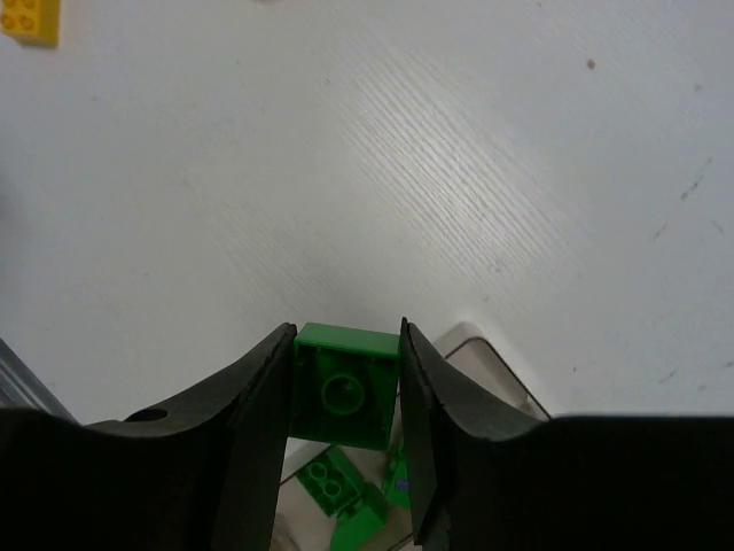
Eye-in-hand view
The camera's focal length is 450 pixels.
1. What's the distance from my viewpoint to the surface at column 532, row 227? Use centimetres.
32.4 centimetres
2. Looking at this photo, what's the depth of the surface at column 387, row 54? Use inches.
12.8 inches
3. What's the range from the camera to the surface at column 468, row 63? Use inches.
12.6 inches
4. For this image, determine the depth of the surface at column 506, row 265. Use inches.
12.9 inches
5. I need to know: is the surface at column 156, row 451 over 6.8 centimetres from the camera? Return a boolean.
false
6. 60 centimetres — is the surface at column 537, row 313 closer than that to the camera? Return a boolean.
true
